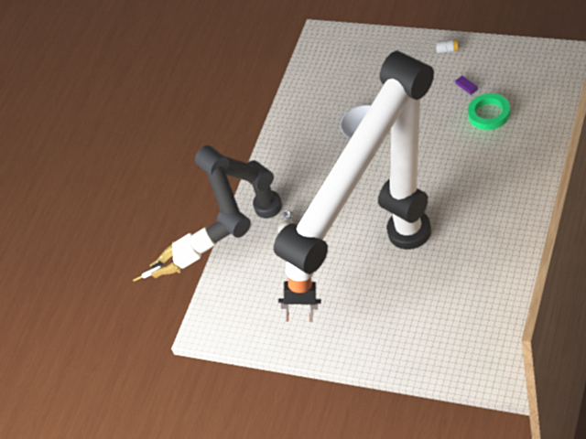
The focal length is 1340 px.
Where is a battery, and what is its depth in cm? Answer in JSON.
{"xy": [447, 46], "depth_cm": 378.8}
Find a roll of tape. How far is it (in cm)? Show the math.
Pixel: (493, 122)
Endpoints: (468, 111), (509, 111)
Apparent size = 509 − 468 = 41 px
Real size ≈ 11.0 cm
Distance from the camera = focal length × real size / apparent size = 1340 × 11.0 / 41 = 359.5 cm
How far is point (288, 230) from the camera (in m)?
3.057
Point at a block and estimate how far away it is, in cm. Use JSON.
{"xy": [466, 85], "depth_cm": 370.1}
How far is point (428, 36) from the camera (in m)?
3.866
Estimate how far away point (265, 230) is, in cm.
354.4
